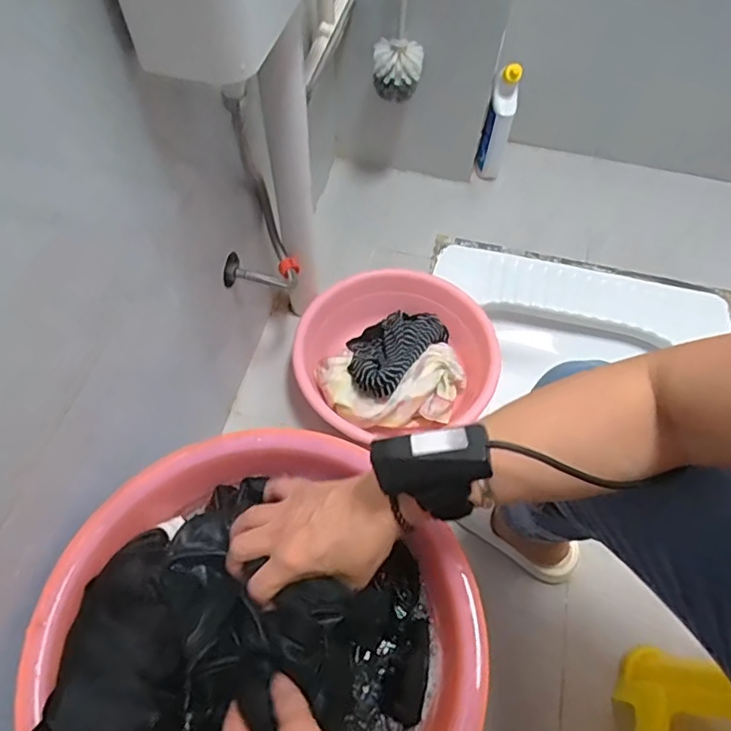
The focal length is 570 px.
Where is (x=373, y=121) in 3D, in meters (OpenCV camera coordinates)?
(0.016, -0.469, 1.098)

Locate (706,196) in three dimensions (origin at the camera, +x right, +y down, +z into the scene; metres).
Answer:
(0.710, -0.353, 1.191)

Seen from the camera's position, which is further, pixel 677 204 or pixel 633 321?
pixel 677 204

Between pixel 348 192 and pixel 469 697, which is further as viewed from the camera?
pixel 348 192

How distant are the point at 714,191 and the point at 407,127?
650 millimetres

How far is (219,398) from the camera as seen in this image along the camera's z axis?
2.587 feet

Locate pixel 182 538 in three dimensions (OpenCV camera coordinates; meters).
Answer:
(-0.147, 0.139, 0.459)

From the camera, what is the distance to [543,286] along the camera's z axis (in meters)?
1.028

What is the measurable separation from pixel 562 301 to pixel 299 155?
0.538m

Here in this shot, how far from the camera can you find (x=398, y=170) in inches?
45.91

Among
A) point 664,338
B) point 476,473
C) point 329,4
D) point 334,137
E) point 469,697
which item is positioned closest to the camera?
point 476,473

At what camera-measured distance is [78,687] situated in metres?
0.404

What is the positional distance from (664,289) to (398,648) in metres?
0.817

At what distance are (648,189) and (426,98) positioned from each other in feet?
1.702

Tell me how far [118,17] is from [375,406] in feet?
1.790

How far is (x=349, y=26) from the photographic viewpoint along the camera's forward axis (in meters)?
0.963

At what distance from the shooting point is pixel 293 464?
53.9cm

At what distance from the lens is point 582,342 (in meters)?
1.040

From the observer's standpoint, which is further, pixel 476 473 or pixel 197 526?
pixel 197 526

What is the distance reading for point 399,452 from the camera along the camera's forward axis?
0.344 m

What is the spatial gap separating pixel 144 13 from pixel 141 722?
0.514 metres

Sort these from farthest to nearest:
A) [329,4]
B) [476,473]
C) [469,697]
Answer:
[329,4]
[469,697]
[476,473]

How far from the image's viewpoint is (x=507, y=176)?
1.187m
